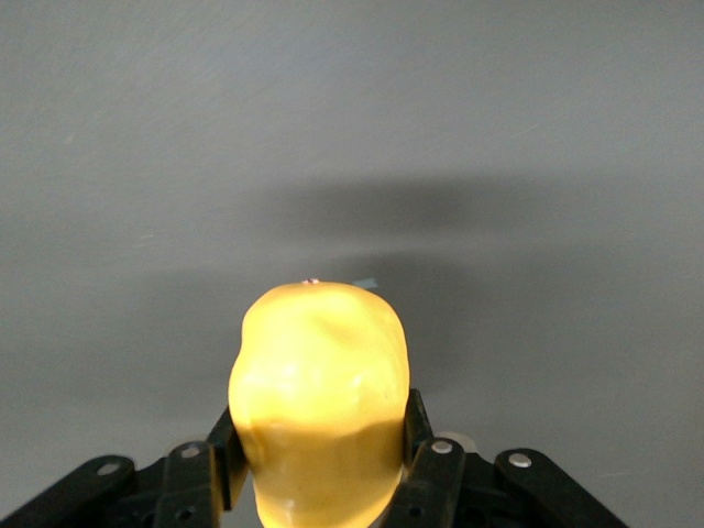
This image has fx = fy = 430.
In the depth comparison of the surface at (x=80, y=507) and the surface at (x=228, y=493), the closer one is the surface at (x=80, y=507).
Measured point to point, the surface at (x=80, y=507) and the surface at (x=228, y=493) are 40 mm apart.
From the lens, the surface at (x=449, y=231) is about 233 mm away.
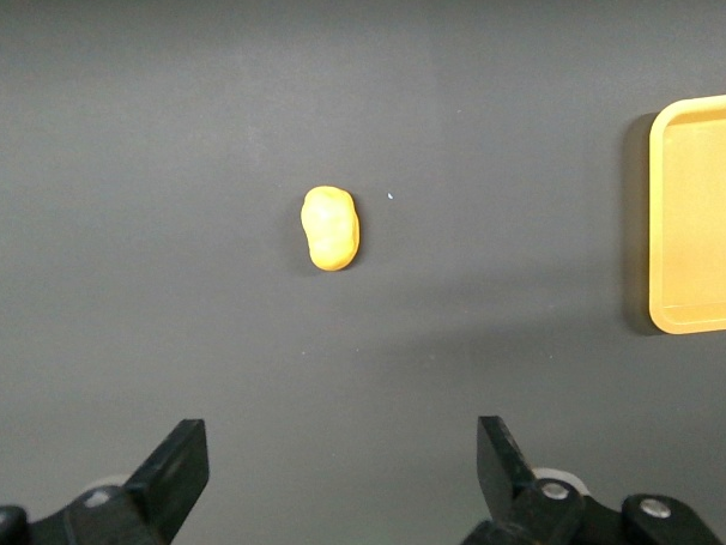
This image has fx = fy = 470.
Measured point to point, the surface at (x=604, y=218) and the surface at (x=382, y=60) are 311 mm apart.
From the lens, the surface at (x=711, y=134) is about 509 mm away.
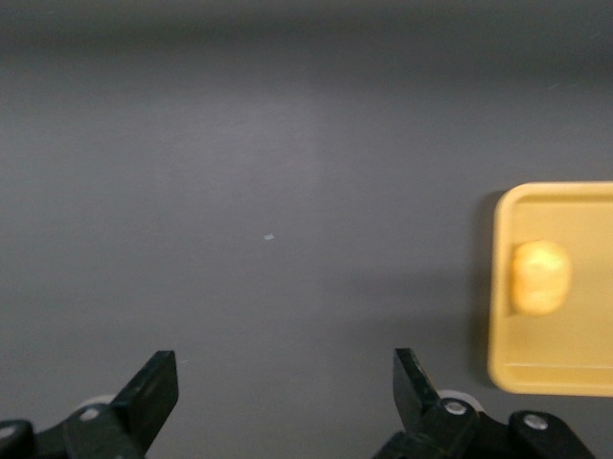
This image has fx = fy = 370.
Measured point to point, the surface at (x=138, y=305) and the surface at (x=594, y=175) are 621 mm apart.
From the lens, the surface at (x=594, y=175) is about 455 mm away.
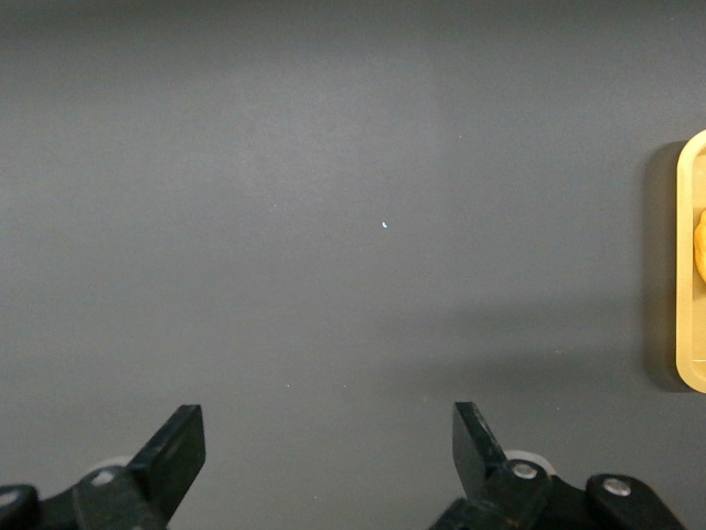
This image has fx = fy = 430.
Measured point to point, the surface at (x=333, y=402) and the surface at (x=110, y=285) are 299 mm apart.
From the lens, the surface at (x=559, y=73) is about 427 mm away.
